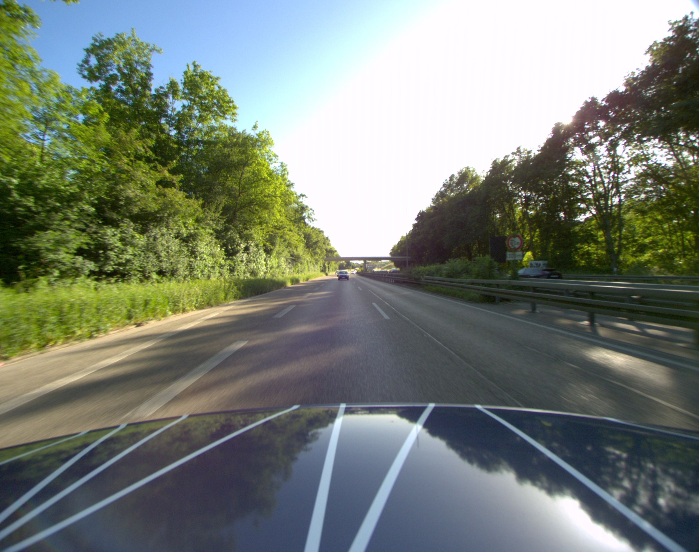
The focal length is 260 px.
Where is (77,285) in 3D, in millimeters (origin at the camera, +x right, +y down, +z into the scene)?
(-9858, 336, 9269)

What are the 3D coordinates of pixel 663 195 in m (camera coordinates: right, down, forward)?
(28.50, -7.36, 24.51)

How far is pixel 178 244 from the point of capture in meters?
14.8

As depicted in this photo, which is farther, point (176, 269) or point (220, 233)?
point (220, 233)

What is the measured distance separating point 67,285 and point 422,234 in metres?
61.7

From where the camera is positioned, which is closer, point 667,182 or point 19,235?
point 19,235

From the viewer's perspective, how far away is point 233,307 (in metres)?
12.2

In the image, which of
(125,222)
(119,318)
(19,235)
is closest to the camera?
(119,318)

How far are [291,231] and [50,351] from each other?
88.8 feet

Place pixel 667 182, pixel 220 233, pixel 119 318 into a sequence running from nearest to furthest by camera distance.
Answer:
1. pixel 119 318
2. pixel 220 233
3. pixel 667 182

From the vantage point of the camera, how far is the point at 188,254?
49.9 ft

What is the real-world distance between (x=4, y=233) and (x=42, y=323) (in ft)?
21.1

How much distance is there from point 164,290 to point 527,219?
1778 inches

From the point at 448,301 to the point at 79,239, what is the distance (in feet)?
51.4

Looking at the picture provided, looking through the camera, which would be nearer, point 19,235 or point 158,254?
point 19,235

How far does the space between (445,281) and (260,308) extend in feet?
34.8

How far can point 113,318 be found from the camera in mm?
7082

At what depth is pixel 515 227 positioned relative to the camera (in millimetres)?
38869

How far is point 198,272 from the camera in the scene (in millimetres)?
16428

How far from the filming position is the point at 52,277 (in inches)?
338

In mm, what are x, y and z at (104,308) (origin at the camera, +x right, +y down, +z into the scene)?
(-6835, 909, 7173)

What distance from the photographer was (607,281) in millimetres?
21669

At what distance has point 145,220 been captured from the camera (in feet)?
41.5
